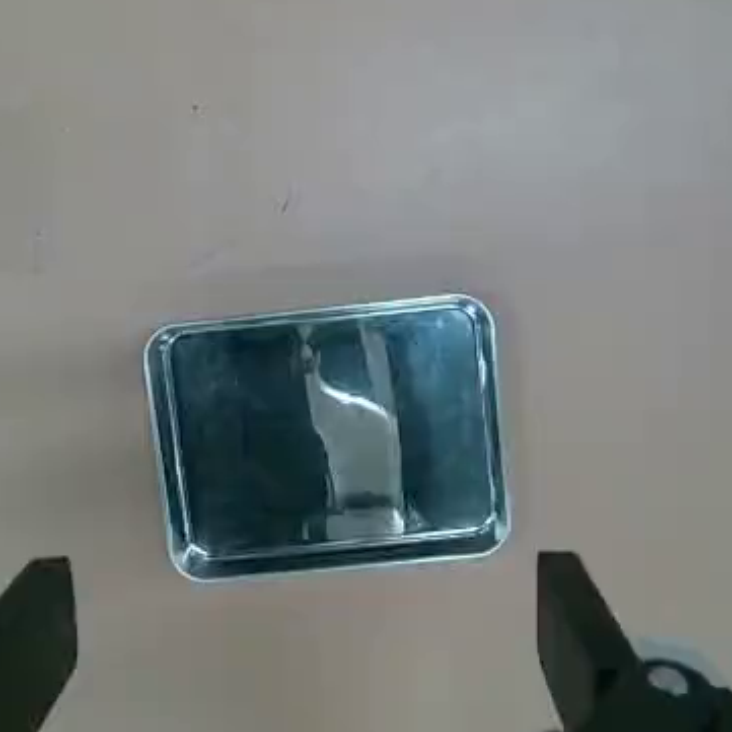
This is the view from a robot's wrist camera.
**Question:** How wide is the emptied metal tray near (327, 436) from the gripper's point of view? Tell me briefly.
**Answer:** Width-wise, the emptied metal tray near (327, 436) comes in at 10.4 inches.

